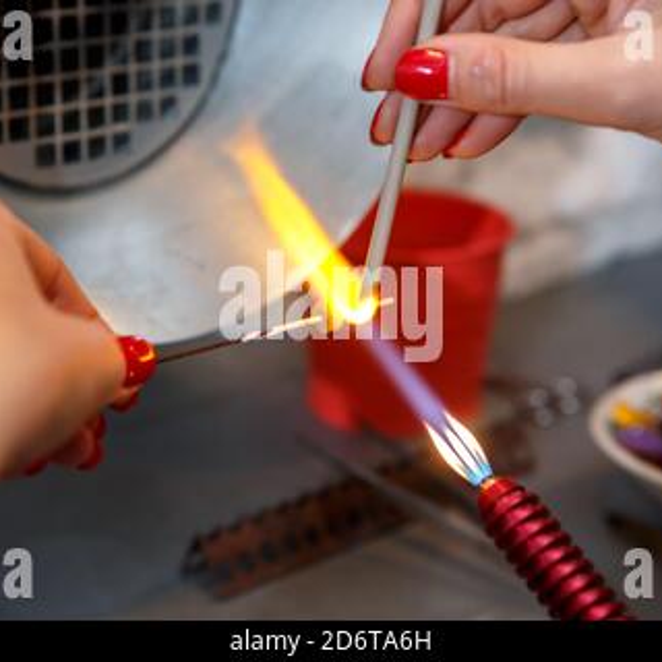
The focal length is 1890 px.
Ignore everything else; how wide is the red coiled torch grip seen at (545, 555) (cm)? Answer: 1.9 cm
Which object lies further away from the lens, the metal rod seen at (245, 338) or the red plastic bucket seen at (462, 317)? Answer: the red plastic bucket
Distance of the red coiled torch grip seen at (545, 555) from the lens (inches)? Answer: 22.8 in
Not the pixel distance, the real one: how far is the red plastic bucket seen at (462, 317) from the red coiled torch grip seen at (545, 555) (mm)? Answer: 278 mm
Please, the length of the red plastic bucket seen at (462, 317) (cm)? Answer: 11.9 cm
